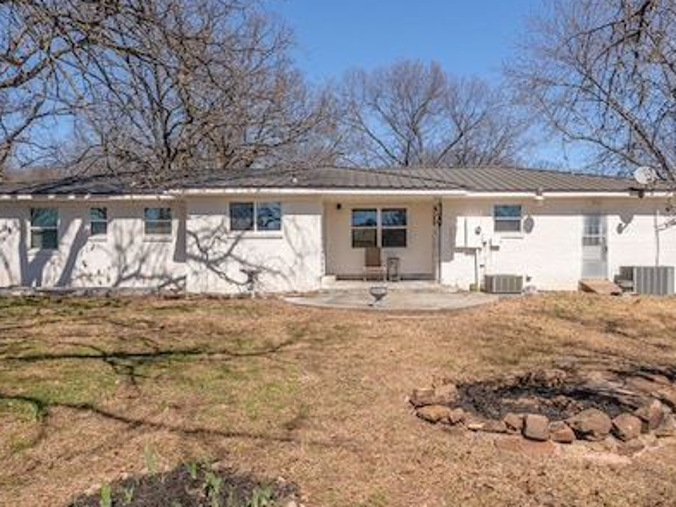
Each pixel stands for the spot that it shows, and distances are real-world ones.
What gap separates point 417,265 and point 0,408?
37.4ft

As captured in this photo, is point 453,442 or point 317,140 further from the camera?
point 317,140

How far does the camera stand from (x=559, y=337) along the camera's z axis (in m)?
8.29

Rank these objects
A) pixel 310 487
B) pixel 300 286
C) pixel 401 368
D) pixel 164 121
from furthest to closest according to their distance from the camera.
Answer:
pixel 164 121, pixel 300 286, pixel 401 368, pixel 310 487

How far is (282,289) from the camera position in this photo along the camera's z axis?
42.4 ft

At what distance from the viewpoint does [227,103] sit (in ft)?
52.3

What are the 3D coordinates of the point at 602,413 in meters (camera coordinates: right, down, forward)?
(2.40, 1.45, 4.26)

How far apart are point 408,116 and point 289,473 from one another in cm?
3202

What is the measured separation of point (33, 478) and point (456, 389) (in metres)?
3.89

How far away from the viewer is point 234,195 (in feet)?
42.0

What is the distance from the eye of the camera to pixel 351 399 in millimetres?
5286

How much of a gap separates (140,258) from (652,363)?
12.6 metres

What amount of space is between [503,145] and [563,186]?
20297 mm

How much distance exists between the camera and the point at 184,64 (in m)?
7.78

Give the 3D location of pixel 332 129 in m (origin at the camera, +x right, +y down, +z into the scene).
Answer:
(-0.23, -7.19, 29.01)

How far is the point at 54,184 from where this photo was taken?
14983 mm

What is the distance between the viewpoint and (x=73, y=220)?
1426cm

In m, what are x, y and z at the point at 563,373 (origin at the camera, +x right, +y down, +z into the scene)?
(2.74, 1.46, 5.77)

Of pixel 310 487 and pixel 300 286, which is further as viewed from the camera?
pixel 300 286

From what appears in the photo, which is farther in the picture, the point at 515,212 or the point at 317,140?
the point at 317,140

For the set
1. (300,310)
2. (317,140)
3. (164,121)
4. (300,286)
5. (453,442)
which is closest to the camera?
(453,442)

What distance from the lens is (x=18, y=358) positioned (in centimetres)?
658

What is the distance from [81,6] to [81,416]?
20.0 feet
